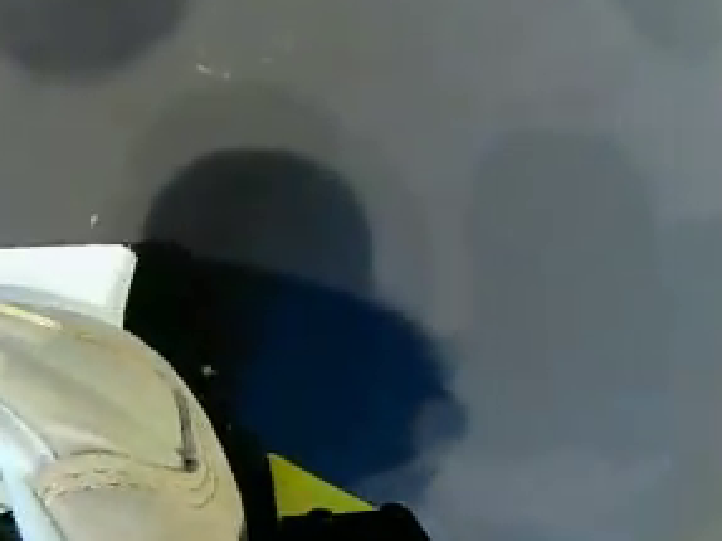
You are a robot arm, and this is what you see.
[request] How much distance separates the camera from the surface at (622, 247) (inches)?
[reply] 7.3
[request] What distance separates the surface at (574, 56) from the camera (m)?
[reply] 0.172
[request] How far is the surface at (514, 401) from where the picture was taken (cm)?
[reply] 18.0
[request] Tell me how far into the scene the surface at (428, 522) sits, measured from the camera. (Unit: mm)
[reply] 179
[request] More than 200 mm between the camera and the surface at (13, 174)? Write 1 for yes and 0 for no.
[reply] 0
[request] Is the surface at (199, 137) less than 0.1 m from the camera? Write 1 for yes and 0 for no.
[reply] 0
